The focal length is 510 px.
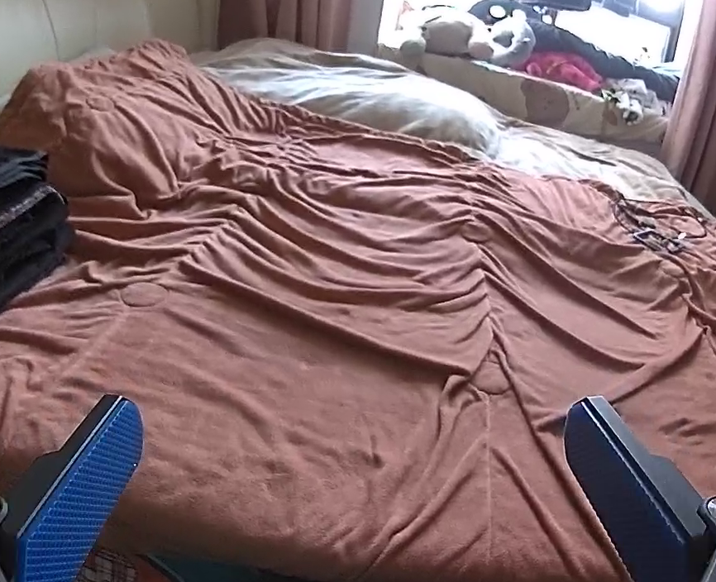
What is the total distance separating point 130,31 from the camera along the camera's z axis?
1.155 m

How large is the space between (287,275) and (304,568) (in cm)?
37.5

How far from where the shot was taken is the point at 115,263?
581mm

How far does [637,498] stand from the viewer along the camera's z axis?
80mm

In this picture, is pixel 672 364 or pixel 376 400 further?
pixel 672 364

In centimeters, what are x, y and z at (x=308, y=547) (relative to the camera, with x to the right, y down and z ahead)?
(-3.3, 18.1, 32.4)

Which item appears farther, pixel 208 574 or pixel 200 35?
pixel 200 35

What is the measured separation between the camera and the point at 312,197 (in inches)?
33.21

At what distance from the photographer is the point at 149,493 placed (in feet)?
1.088

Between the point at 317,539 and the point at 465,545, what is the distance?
10.6 cm

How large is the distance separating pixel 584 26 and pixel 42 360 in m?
2.488

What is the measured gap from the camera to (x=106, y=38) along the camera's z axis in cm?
106.0

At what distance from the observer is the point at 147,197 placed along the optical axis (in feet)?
2.369

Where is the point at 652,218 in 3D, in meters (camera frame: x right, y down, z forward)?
(0.682, -0.154, 1.026)

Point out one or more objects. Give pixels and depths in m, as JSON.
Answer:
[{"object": "grey pillow", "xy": [369, 91], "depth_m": 1.258}, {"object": "brown blanket", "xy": [346, 305], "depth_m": 0.602}]

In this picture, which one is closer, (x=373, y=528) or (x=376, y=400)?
(x=373, y=528)

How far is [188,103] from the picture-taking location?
961 mm

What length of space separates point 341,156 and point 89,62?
55.9 centimetres
